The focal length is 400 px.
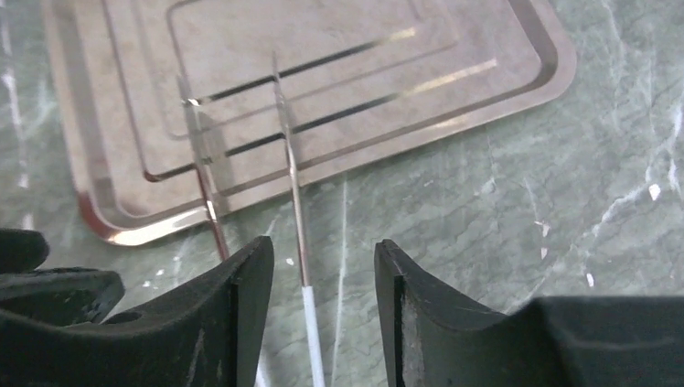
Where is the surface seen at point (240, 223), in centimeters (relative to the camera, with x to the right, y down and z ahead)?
(-6.7, 2.0, 26.0)

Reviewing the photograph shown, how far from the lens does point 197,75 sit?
286 mm

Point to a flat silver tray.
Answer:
[310,37]

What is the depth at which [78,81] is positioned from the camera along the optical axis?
282mm

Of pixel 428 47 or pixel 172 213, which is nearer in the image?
pixel 172 213

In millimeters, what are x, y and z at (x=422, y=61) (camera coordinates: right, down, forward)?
(58, -94, 284)

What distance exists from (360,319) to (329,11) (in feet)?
0.722

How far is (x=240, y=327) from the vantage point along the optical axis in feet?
0.350

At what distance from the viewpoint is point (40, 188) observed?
269mm

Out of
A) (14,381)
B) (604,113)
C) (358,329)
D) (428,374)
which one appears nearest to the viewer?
(14,381)

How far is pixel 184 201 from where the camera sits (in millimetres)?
264

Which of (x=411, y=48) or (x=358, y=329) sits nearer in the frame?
(x=358, y=329)

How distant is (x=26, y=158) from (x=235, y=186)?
0.152 meters

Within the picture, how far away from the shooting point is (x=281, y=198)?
0.264 meters

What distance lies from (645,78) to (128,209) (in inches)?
14.50

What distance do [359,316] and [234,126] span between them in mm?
152

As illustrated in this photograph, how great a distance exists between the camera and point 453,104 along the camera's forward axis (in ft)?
0.904

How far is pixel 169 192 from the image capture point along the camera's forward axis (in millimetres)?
265
